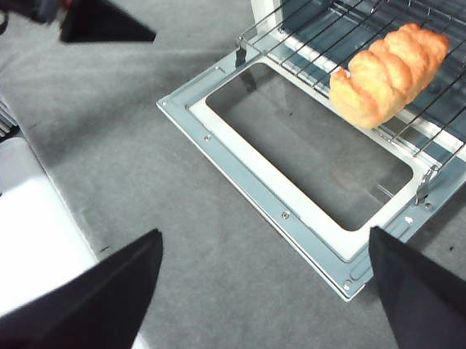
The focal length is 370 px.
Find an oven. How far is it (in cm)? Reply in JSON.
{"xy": [325, 179], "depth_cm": 39.0}
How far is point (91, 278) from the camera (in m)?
0.09
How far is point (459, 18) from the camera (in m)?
0.39
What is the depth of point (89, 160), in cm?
44.8
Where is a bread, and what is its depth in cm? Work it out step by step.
Position in the image: (391, 72)
Edges: (340, 113), (437, 34)
Size in pixels = sqrt((437 - 340)**2 + (113 - 34)**2) = 125 px
Actual size ~ 10.0 cm
Distance = focal length * actual size / size in pixels = 370 * 10.0 / 125 = 29.6 cm
